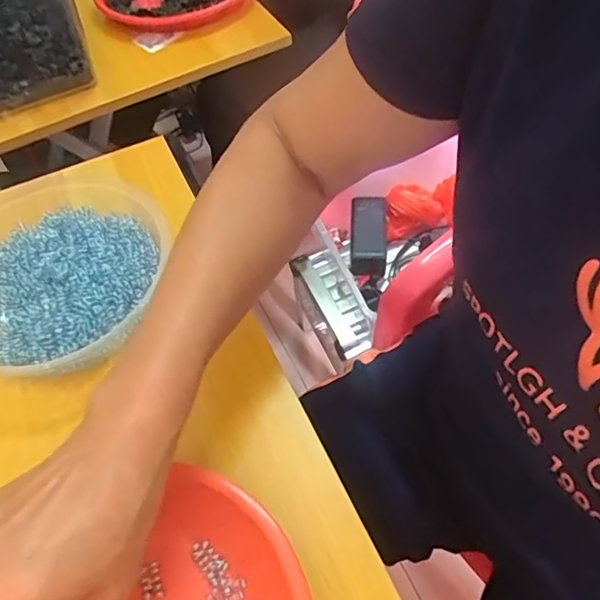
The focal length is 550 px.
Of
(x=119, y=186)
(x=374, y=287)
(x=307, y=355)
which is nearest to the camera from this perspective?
(x=119, y=186)

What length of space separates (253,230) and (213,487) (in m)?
0.16

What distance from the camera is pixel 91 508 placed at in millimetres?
251

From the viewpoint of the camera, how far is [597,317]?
0.23 meters

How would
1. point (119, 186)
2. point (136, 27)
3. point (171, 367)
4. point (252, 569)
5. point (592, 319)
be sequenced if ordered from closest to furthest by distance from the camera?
point (592, 319) < point (171, 367) < point (252, 569) < point (119, 186) < point (136, 27)

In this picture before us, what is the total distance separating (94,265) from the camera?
17.41 inches

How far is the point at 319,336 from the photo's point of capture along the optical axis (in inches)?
41.21

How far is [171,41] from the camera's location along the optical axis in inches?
28.35

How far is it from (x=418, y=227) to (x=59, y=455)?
690 mm

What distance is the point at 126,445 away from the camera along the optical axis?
268mm

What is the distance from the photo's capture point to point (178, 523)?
34.0cm

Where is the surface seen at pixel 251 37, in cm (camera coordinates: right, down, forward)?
(-6.9, -37.9, 77.2)

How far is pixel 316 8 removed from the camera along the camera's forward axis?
32.84 inches

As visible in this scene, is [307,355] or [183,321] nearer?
[183,321]

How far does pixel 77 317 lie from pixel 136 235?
83 millimetres

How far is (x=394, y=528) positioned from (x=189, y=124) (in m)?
1.12

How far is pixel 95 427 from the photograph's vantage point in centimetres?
28.1

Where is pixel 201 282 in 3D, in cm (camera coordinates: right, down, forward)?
(-5.7, -1.1, 32.1)

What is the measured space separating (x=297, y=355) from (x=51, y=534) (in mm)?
803

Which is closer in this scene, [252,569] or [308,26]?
[252,569]

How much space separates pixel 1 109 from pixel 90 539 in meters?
0.60

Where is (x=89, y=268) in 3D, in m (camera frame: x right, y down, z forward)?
(-0.169, -0.026, 0.441)

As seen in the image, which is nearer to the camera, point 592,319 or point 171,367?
point 592,319
